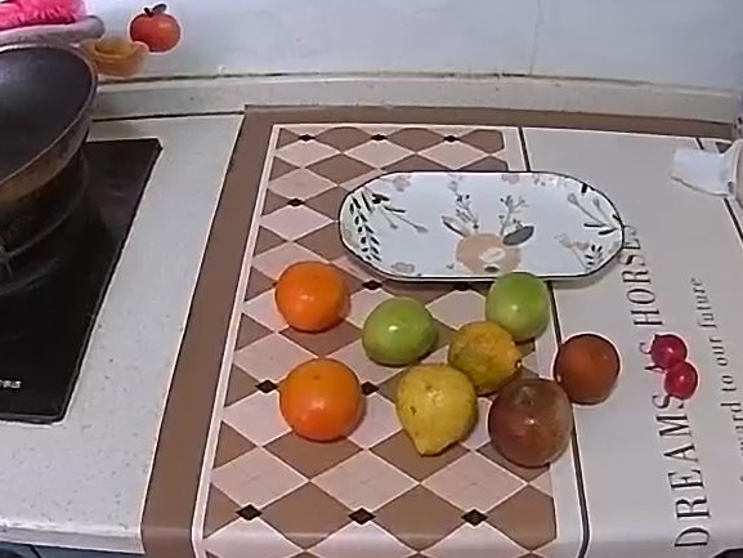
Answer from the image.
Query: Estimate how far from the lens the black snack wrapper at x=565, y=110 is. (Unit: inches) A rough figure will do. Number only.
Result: can't see any black snack wrapper
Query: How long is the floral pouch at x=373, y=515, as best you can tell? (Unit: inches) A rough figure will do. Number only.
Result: not in this picture
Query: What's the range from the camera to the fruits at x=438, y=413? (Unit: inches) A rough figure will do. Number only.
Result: 23
